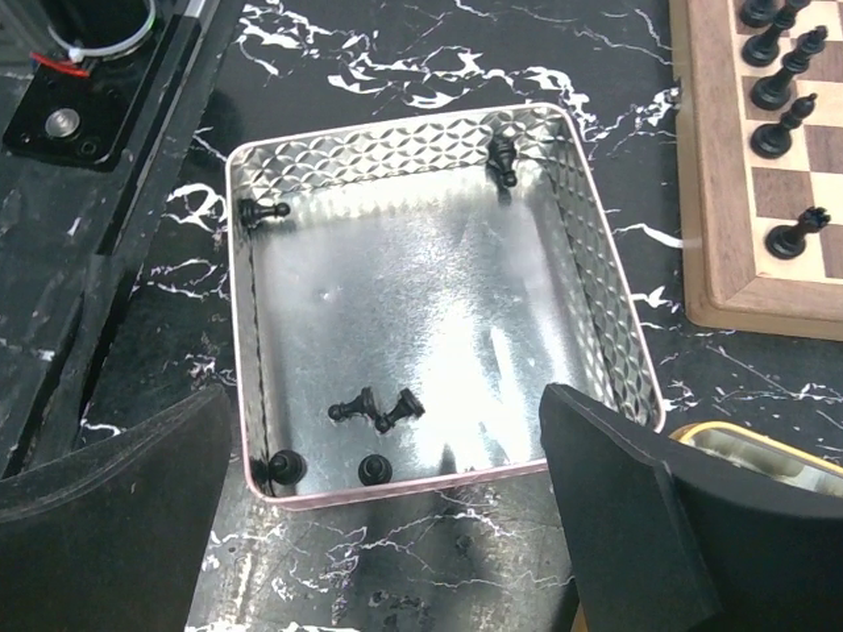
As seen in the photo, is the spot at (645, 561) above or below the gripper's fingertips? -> Below.
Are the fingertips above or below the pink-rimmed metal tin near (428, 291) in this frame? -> Below.
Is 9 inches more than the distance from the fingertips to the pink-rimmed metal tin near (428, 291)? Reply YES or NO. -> YES.
